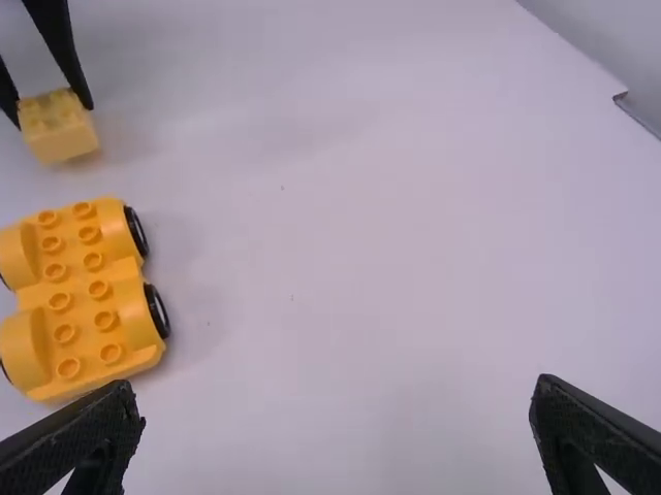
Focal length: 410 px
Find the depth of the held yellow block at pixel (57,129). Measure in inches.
Around 8.7 inches
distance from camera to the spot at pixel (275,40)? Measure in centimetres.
Around 33.0 centimetres
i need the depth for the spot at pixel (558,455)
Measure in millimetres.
Around 84 millimetres
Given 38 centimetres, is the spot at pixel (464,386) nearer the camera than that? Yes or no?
Yes
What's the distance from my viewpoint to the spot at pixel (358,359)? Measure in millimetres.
Around 198 millimetres
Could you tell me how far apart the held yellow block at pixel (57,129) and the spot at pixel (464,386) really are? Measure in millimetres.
Around 254 millimetres
